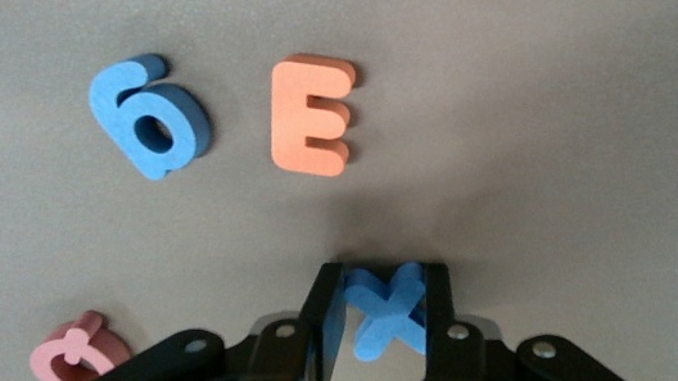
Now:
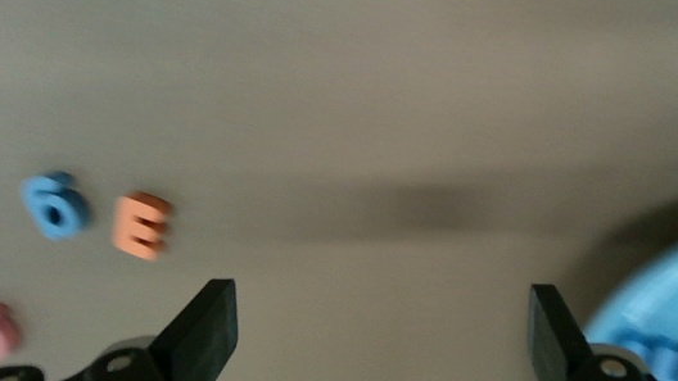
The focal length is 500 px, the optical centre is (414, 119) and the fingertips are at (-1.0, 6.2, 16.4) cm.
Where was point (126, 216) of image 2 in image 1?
[291, 100]
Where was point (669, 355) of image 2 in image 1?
out of view
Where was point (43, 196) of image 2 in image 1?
[133, 101]
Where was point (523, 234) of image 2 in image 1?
out of view
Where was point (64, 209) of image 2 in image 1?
[172, 119]
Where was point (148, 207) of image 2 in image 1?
[333, 71]
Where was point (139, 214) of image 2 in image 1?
[317, 91]
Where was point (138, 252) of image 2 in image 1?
[320, 165]
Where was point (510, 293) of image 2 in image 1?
out of view
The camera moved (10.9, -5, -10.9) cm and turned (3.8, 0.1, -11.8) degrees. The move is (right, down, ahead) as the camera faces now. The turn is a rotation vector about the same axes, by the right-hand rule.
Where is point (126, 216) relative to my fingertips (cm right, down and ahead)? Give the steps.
Match in image 1: (291, 100)
Lens distortion: small
Without the rotation = (291, 100) rotated by (-3.8, -0.1, 11.8) degrees = (293, 108)
Disparity in x = 293 − 126 = 167 px
Pixels from centre = 293 − 414 = -121 px
Depth = (focal length × move right − pixels from centre × move ahead) ÷ disparity = (500 × 10.9 − (-121) × (-10.9)) ÷ 167 = (5450 − 1318.9) ÷ 167 = 4131.1 ÷ 167 = 24.7 cm
Right of the camera ≈ -14.4 cm
Down from the camera ≈ 4.8 cm
From the fingertips = (right, down, depth) − fingertips = (-14.4, 4.8, 24.7) − (-1.0, 6.2, 16.4) = (-13.4, -1.4, 8.3) cm
Is that point where the fingertips would close? no
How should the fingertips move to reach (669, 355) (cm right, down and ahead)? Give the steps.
Match in image 1: out of view, so can't triangulate
Depth by eye ≈ 21.8 cm
Right of the camera ≈ 11.3 cm
Down from the camera ≈ 10.5 cm
From the fingertips = (right, down, depth) − fingertips = (11.3, 10.5, 21.8) − (-1.0, 6.2, 16.4) = (12.3, 4.3, 5.4) cm
Is that point where the fingertips would close? no
